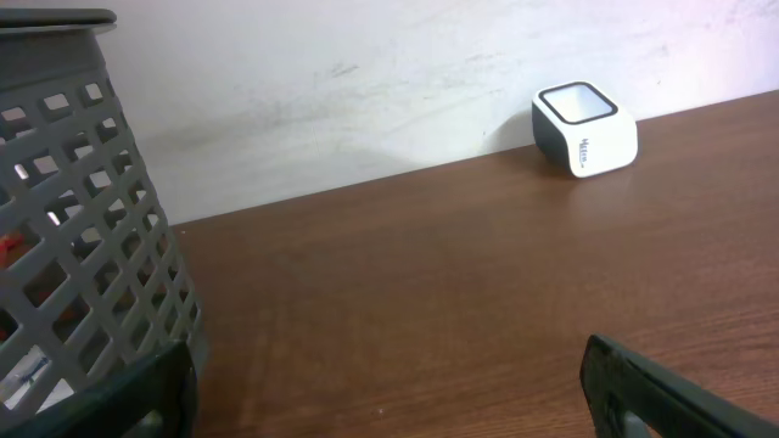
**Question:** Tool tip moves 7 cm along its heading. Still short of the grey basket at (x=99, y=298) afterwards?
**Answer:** Yes

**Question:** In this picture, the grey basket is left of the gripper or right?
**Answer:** left

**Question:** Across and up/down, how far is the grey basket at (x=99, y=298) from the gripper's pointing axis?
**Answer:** Left 15.1 cm / down 5.4 cm

